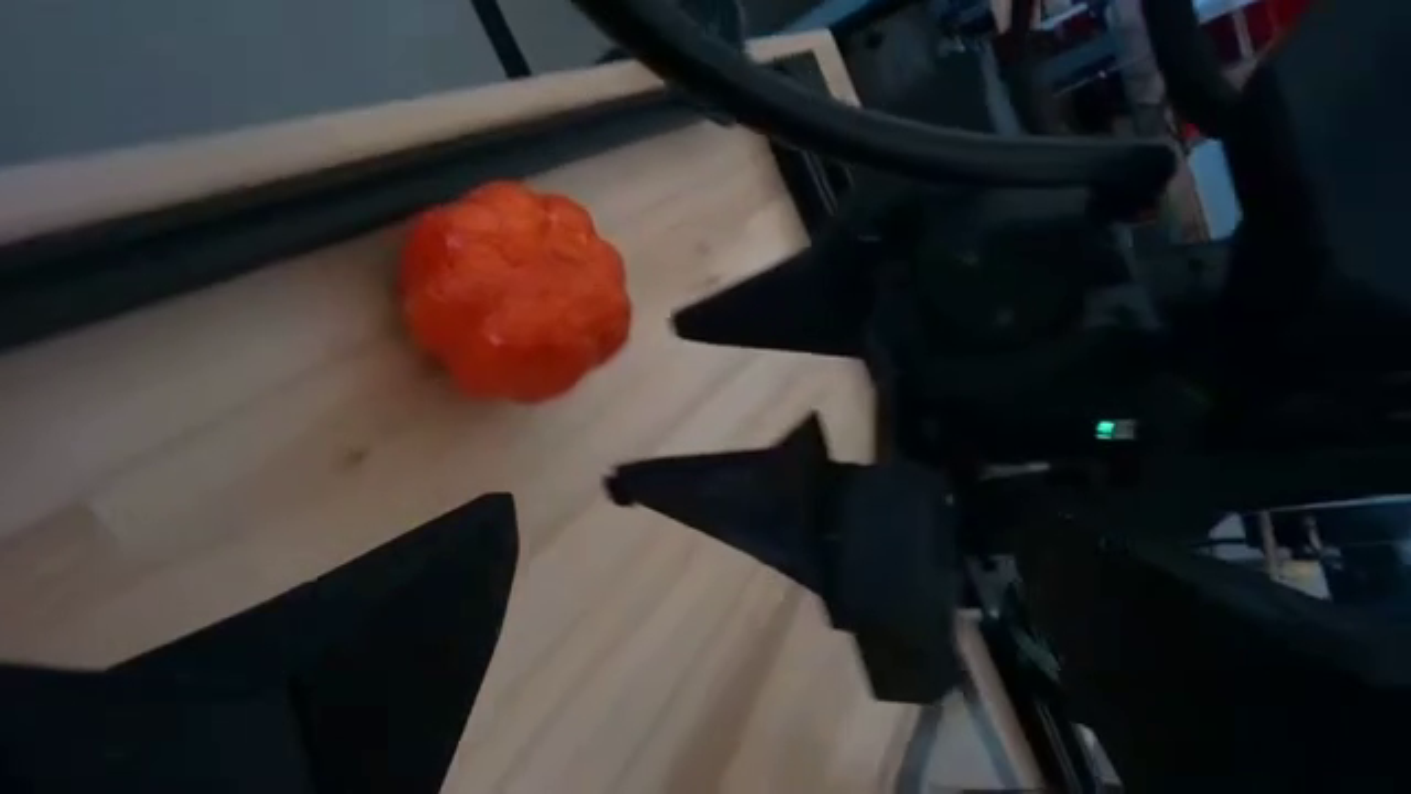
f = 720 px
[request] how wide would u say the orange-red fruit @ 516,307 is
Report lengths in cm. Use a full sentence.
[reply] The real width of the orange-red fruit @ 516,307 is roughly 6.9 centimetres.
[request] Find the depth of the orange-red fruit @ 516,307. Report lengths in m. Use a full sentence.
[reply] Along the camera's viewing axis, the orange-red fruit @ 516,307 is 0.222 metres out.
